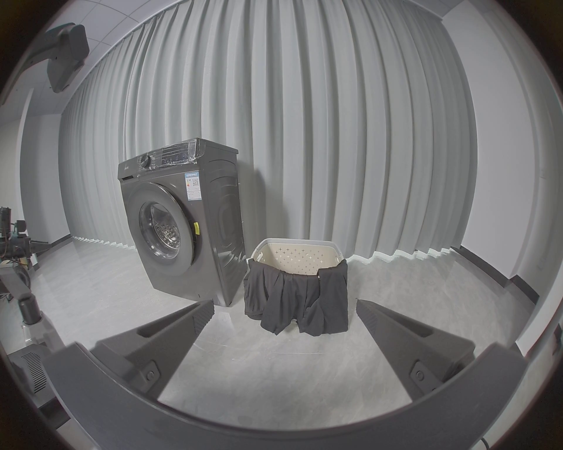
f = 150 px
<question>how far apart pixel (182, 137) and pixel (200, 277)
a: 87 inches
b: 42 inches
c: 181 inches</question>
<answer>b: 42 inches</answer>
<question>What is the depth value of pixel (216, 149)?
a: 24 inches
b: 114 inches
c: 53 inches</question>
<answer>a: 24 inches</answer>
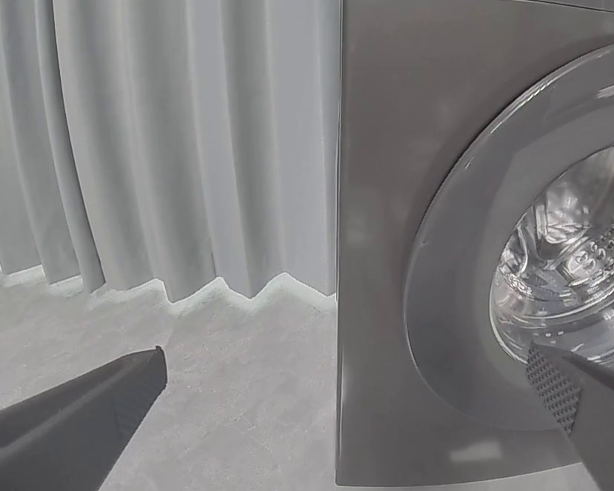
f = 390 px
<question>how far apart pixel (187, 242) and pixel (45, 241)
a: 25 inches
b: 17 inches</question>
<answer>b: 17 inches</answer>
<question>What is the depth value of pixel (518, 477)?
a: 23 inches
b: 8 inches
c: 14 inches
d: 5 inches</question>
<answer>a: 23 inches</answer>
